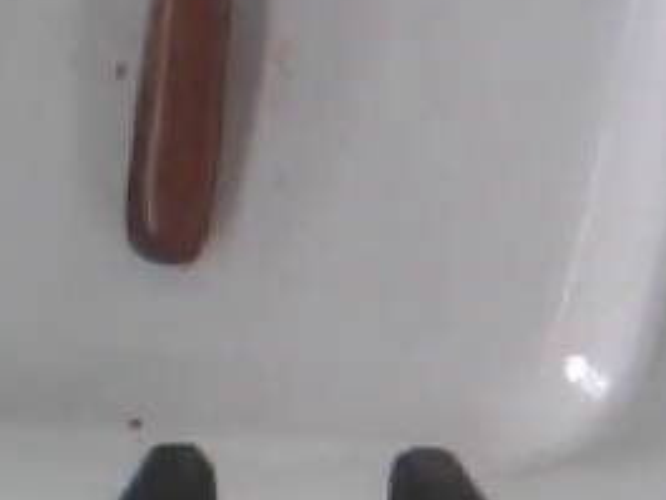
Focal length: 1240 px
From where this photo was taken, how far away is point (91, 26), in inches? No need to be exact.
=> 9 in
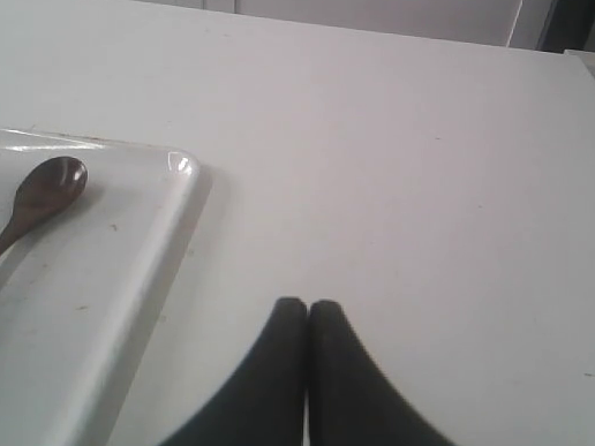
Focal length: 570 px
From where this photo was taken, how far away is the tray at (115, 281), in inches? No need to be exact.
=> 14 in
